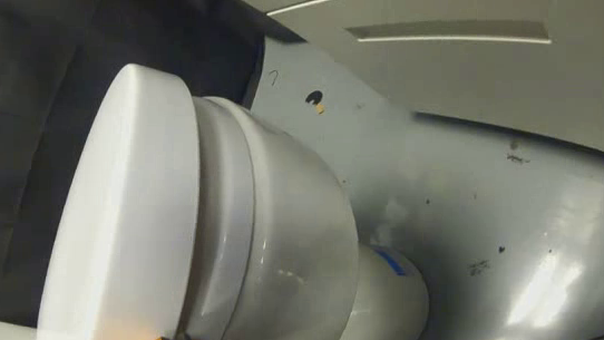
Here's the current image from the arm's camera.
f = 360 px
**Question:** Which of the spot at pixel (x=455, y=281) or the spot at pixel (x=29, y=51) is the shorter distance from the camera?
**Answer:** The spot at pixel (x=455, y=281) is nearer the lens.

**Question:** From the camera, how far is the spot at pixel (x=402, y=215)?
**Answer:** It's roughly 488 millimeters from the lens.

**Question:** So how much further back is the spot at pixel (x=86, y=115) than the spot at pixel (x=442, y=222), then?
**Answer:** 379 millimeters farther.

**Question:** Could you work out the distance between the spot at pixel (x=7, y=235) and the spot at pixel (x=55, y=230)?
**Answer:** Somewhere around 144 millimeters.

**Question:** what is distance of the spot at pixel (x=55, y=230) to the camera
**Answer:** The depth is 810 millimeters.

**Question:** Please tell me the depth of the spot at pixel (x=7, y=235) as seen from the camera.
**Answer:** That's 731 millimeters.

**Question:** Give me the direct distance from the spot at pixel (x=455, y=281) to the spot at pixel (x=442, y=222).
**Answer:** It's about 87 millimeters.

